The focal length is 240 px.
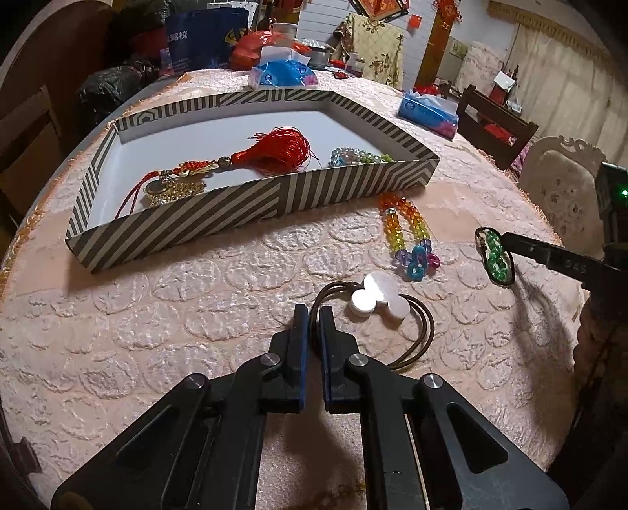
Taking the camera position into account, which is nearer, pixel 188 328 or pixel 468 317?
pixel 188 328

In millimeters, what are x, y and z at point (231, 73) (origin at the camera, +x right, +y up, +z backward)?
(-220, 511, -506)

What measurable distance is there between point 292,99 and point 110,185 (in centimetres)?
27.6

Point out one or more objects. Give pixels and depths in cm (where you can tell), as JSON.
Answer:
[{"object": "striped box", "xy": [243, 204], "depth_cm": 14.5}, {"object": "pale bead bracelet", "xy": [353, 157]}, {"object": "rainbow bead bracelet", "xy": [408, 235]}, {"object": "red tassel charm", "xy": [274, 151], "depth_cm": 19.7}, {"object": "pink textured cloth", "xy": [157, 314], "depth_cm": 11.2}]

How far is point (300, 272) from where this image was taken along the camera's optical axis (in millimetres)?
147

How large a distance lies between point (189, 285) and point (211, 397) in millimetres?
81

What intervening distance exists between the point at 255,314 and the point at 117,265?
0.103 meters

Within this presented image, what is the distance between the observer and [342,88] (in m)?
0.526

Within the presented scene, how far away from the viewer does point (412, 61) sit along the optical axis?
221.6 cm

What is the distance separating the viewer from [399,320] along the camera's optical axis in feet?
0.443

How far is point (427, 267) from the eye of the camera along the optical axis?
157 mm

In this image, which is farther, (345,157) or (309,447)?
(345,157)

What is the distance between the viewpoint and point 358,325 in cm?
13.0

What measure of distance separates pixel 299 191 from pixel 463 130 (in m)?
1.071

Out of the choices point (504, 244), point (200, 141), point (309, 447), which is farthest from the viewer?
point (200, 141)

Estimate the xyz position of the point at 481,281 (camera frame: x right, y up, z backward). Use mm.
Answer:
(144, -20, -166)

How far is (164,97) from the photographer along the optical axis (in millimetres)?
359

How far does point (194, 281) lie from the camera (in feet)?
0.426
